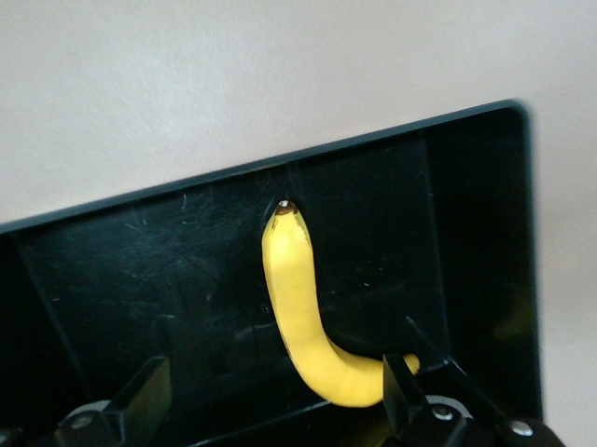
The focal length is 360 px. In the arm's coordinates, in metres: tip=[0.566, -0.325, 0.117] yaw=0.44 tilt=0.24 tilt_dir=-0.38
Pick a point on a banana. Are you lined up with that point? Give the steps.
Banana: at (347, 379)
Spot straight below the gripper: (264, 281)
Gap right in the picture ≈ 0.060 m
Gap up in the picture ≈ -0.084 m
Picture right, in the arm's axes = (cos(yaw), sin(yaw)) = (cos(0.44), sin(0.44)) = (0.905, 0.426)
Picture up, in the arm's axes = (-sin(yaw), cos(yaw)) = (-0.426, 0.905)
Move = gap right * picture right + gap up * picture up = 0.060 * (0.905, 0.426) + (-0.084) * (-0.426, 0.905) = (0.090, -0.050) m
Target = tip + move = (0.566, -0.325) + (0.090, -0.050) = (0.656, -0.375) m
Length of the move = sqrt(0.090^2 + (-0.050)^2) = 0.103 m
Lined up (within 0.02 m)? 0.103 >= 0.02, so no
